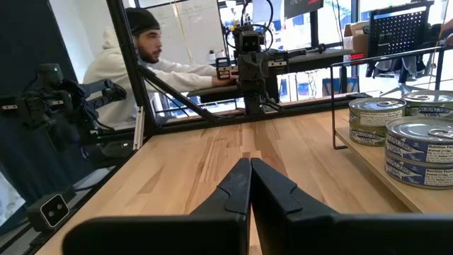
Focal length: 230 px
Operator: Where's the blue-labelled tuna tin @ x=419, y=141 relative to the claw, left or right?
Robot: right
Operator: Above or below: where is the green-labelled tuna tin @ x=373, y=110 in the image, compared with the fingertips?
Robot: above
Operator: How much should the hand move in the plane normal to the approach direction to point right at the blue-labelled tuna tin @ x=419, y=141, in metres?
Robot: right: 0.207 metres; down: 0.052 metres
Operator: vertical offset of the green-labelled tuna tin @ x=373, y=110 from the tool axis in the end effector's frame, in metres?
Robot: down: 0.050 metres
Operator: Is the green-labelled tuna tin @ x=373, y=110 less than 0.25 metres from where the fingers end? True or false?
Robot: false
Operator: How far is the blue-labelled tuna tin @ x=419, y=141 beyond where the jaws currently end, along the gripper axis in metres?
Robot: around 0.147 metres
